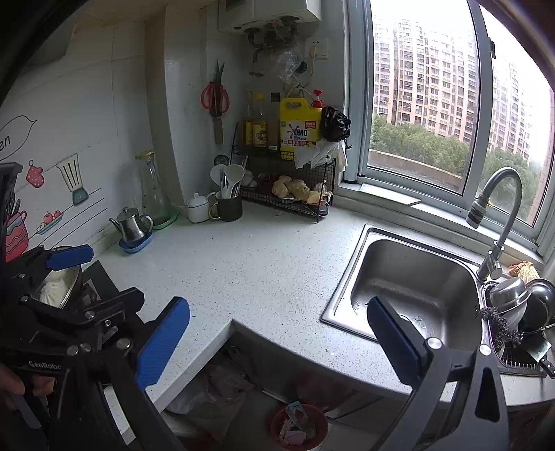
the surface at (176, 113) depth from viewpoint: 53.0 centimetres
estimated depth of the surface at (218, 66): 53.7 centimetres
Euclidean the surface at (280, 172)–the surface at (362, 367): 67.8 centimetres
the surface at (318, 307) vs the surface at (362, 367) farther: The surface at (318, 307)
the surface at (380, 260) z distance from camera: 64.8 centimetres
